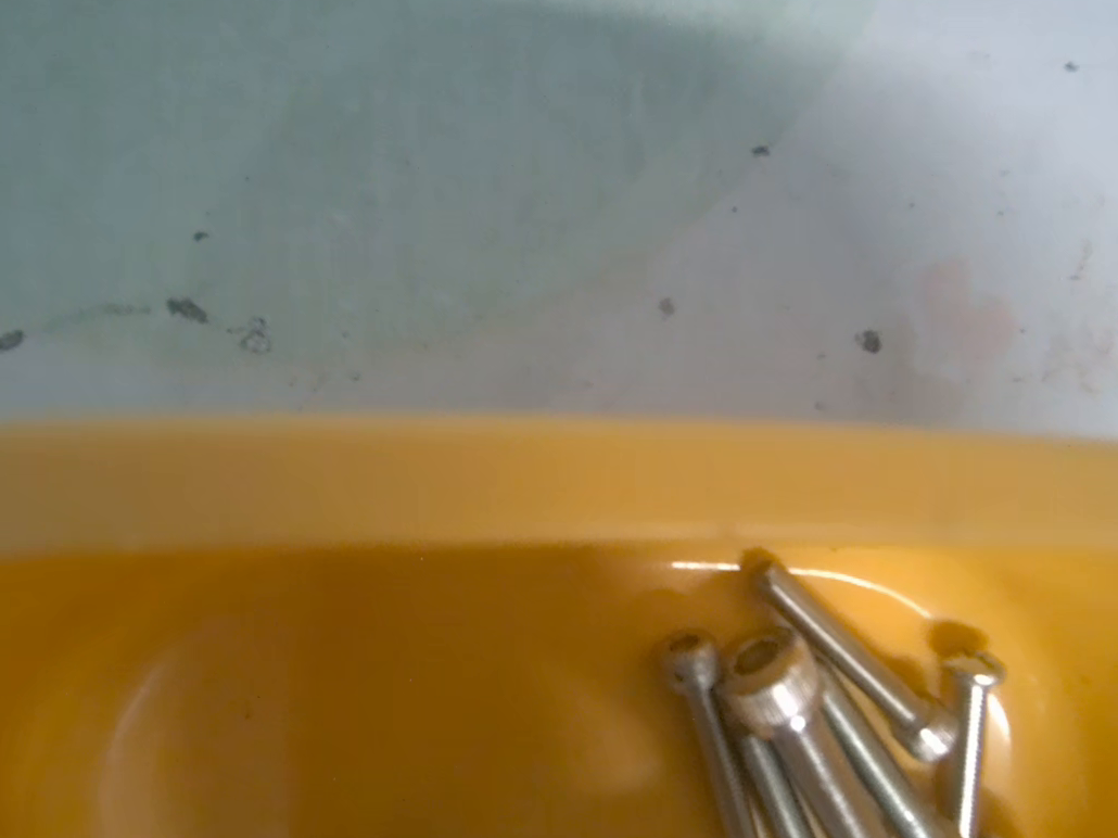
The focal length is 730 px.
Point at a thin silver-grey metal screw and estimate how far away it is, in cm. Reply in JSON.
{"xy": [923, 727], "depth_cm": 10.0}
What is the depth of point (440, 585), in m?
0.094
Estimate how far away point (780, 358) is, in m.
0.102
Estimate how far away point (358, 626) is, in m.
0.093
